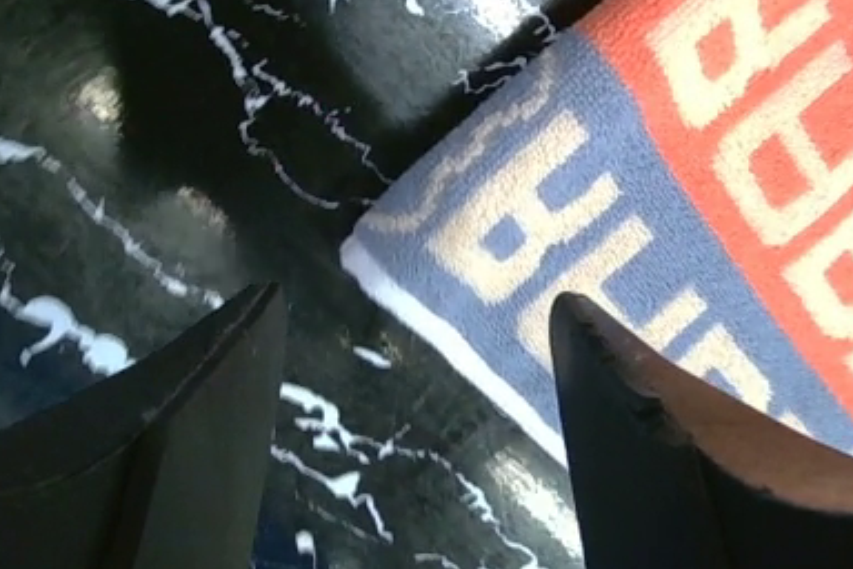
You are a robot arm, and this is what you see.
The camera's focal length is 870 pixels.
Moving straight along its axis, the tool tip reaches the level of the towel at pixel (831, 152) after 6.1 centimetres.
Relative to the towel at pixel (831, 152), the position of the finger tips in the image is lower.
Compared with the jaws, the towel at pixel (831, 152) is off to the right.
